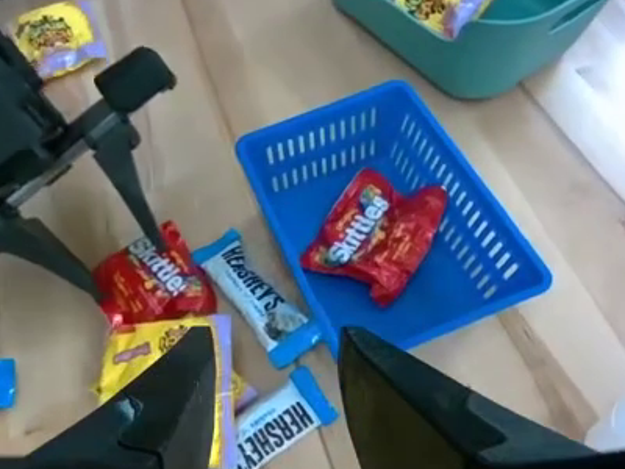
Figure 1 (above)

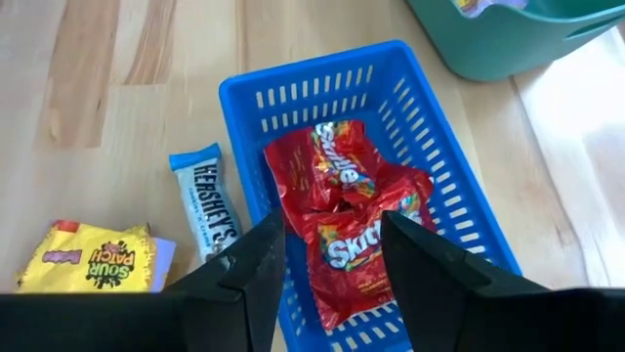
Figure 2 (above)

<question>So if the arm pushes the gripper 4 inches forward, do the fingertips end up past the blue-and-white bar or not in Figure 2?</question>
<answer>yep</answer>
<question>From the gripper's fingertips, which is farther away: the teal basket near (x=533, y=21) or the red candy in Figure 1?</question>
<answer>teal basket</answer>
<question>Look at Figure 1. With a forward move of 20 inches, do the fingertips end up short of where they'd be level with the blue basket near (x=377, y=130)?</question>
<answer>nope</answer>
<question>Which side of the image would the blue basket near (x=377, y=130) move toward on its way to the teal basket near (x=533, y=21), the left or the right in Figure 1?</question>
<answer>right</answer>
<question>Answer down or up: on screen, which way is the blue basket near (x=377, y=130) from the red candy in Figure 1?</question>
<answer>up</answer>
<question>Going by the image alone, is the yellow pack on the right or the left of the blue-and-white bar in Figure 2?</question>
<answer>left</answer>
